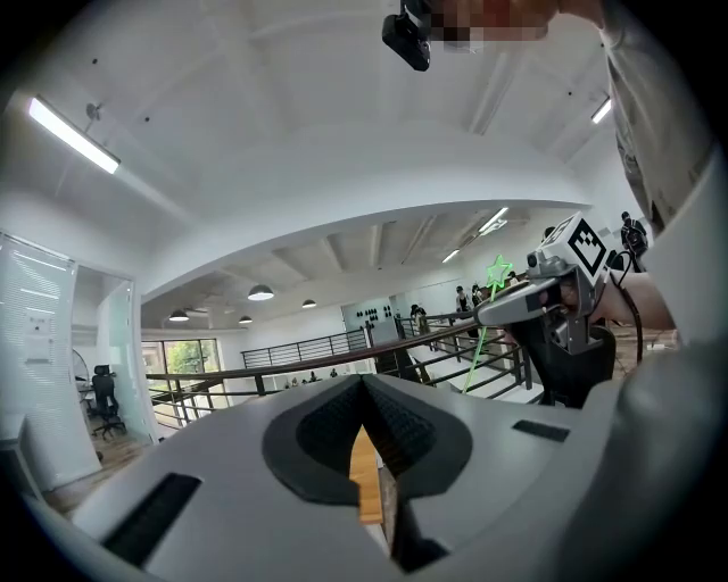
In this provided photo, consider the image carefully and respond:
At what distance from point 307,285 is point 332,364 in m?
5.960

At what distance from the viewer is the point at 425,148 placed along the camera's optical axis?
61.10 inches

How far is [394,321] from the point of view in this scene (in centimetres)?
673.7

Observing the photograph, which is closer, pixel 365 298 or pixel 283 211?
pixel 283 211

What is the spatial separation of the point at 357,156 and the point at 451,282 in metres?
6.584

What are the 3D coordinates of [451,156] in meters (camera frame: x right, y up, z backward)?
(1.011, 1.566, -1.548)

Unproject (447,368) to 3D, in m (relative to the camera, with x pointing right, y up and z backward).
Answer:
(1.601, -1.480, -2.910)

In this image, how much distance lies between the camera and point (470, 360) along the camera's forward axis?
2592 millimetres

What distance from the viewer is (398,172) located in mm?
1529

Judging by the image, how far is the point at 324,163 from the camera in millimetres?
1555

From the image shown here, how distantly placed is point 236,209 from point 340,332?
6010mm

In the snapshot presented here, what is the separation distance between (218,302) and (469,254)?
9.818 meters

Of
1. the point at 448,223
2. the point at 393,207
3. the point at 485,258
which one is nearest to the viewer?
the point at 393,207

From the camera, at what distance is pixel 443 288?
22.298 ft

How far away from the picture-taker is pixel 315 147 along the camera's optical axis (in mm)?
1573

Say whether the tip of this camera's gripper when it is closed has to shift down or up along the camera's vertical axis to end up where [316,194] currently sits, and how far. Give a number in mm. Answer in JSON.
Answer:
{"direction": "up", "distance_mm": 999}

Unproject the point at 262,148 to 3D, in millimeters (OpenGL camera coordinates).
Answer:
(-1287, 1825, -1608)

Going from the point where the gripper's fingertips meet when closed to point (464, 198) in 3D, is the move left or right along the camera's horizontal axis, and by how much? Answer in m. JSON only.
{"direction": "right", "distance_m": 1.050}

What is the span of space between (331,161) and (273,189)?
0.683 m

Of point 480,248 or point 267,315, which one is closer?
point 480,248

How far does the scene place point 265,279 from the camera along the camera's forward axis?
18.543ft

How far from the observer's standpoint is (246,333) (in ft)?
22.502

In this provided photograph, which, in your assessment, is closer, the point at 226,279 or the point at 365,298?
the point at 226,279

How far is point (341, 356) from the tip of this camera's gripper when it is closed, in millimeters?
1355

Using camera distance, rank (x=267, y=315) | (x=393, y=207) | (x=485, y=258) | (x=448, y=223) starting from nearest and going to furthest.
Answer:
(x=393, y=207) → (x=448, y=223) → (x=485, y=258) → (x=267, y=315)

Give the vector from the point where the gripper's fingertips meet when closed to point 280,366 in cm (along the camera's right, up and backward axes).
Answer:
(-73.0, -60.3, -122.7)

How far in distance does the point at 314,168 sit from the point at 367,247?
4077mm
